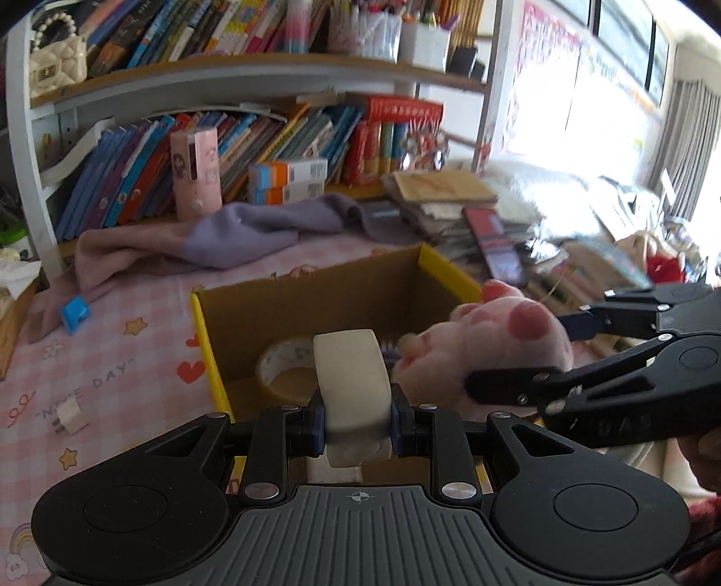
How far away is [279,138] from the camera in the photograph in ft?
1.849

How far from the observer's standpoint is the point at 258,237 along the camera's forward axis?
0.500 m

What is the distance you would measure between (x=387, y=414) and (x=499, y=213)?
569mm

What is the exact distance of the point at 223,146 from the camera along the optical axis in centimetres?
52.7

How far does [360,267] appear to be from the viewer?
0.323 metres

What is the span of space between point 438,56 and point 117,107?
0.688m

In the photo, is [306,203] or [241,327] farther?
[306,203]

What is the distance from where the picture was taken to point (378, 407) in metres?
0.117

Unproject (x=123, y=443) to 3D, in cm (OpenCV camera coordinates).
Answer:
(-23.1, 12.7, 24.7)

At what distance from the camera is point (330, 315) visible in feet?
1.112

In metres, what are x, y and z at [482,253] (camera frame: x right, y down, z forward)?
(0.195, -0.094, 0.518)

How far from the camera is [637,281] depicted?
1.338 ft

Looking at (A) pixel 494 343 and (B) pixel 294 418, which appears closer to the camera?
(B) pixel 294 418

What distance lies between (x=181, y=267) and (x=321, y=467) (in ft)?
1.253

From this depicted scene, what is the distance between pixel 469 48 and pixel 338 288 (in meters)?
0.648

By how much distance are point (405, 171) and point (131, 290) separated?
21.71 inches

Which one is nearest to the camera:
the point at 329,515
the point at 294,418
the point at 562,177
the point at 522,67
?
the point at 329,515

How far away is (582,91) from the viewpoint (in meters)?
1.131

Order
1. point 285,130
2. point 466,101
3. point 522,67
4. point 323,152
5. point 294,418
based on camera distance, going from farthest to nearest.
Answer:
point 522,67 > point 466,101 > point 323,152 > point 285,130 > point 294,418

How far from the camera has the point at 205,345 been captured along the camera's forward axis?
208mm

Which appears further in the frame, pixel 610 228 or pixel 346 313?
pixel 610 228

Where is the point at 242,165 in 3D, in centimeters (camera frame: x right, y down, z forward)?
(-22.8, -27.8, 56.8)

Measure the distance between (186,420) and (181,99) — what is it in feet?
2.146
